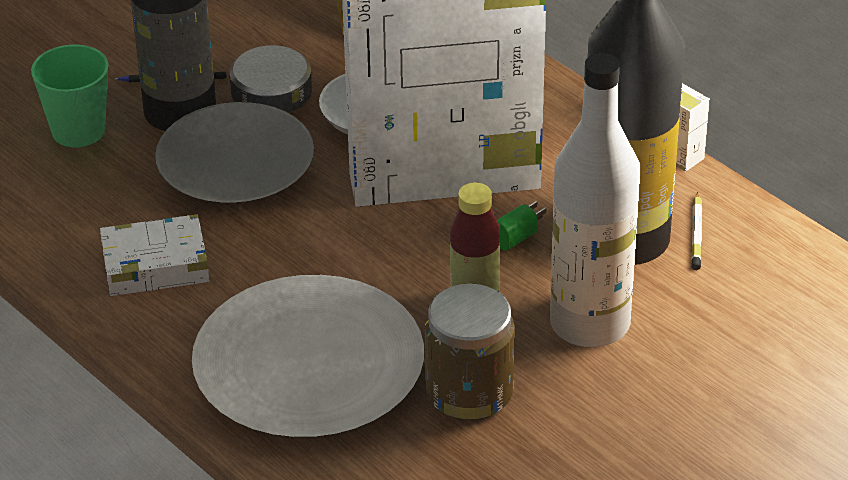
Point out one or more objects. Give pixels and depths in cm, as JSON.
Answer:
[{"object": "box", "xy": [154, 255], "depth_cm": 227.2}, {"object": "jar", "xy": [469, 351], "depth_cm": 208.5}]

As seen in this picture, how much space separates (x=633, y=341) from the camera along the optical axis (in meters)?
2.22

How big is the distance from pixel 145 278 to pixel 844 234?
4.501ft

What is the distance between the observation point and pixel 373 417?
6.964 ft

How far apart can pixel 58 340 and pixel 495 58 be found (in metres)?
0.49

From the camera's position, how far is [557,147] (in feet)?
7.98

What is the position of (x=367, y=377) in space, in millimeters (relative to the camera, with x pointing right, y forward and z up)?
(-52, 2180, -126)

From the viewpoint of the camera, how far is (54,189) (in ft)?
7.84

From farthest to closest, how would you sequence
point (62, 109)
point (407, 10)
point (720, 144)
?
point (720, 144), point (62, 109), point (407, 10)

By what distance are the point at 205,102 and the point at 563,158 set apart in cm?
49.7

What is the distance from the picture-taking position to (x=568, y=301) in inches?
85.98

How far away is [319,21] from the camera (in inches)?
102.32

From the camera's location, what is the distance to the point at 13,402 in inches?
122.39

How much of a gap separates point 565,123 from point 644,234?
23.0 centimetres

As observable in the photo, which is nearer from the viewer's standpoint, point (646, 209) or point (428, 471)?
point (428, 471)

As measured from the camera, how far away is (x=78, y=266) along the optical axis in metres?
2.30

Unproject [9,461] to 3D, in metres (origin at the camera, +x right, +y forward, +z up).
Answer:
(-0.527, 3.030, -0.282)

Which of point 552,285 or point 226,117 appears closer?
point 552,285
